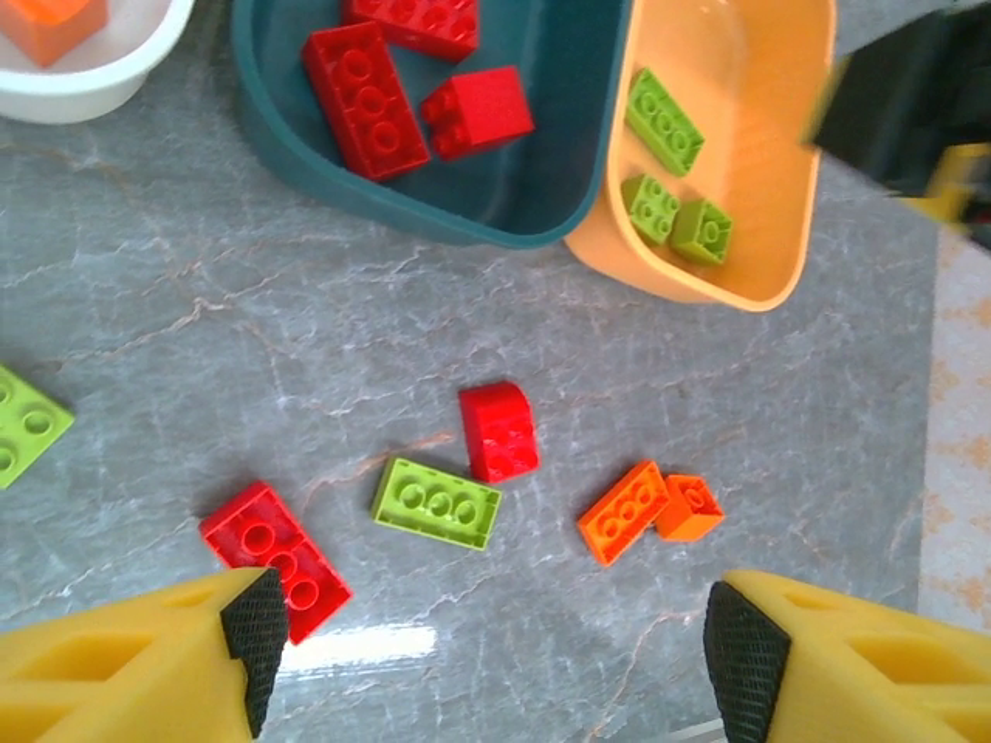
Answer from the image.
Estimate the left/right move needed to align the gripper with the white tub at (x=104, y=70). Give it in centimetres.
left by 11.9cm
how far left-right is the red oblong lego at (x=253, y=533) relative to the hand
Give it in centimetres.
left by 9.9cm
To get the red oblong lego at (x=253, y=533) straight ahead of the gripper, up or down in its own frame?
down
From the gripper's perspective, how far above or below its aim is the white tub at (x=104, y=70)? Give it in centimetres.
up by 7.5cm
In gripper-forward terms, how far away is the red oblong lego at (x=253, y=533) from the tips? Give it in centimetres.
12.5cm
